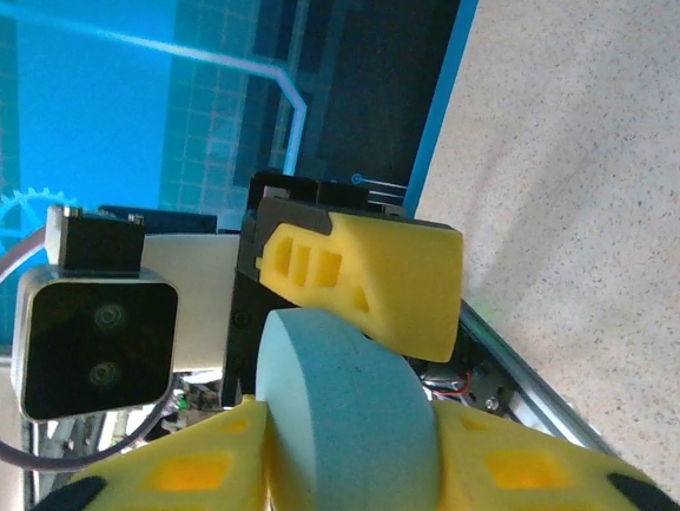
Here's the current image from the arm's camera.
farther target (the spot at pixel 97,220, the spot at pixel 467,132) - the spot at pixel 467,132
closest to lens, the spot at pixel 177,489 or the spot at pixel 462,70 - the spot at pixel 177,489
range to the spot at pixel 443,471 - 8 centimetres
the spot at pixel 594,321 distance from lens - 41 centimetres
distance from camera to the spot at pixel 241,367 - 16 centimetres
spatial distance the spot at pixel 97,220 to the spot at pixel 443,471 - 12 centimetres
